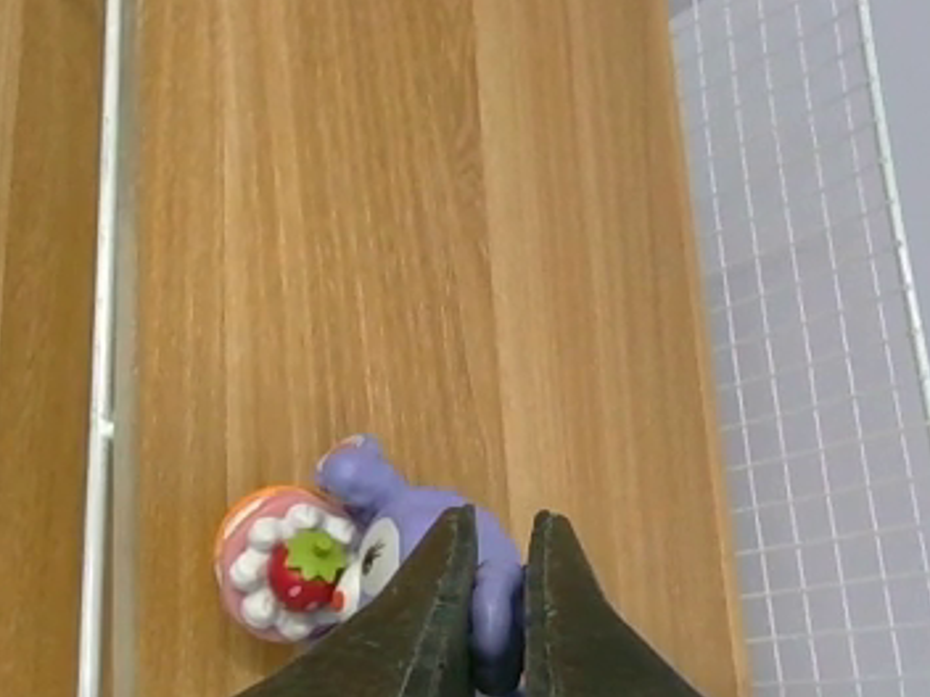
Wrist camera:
1. Relative to where the hand is now, is the purple bunny toy near [371, 495] left or right?
a) left
b) right
a
2. How far forward must the end effector still travel before its fingertips come level with the purple bunny toy near [371, 495]?
a) 10 mm
b) 5 mm
c) 22 mm
c
